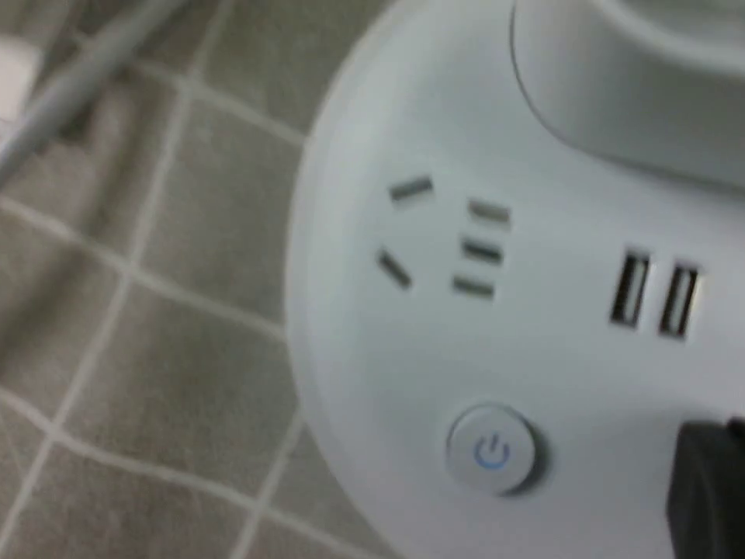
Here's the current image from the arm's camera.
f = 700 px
Suppose the arm on whichever side of the frame is closer handles the USB sockets. Is that the right-side arm? Return JSON.
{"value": "yes"}

Would sliding the power button seen at (491, 449) a little rightward in the image bring it nearer to the USB sockets? Return JSON.
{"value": "yes"}

Trimming the picture strip by strip from its bottom, does the power button seen at (491, 449) survive longer than the USB sockets? Return JSON.
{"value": "no"}

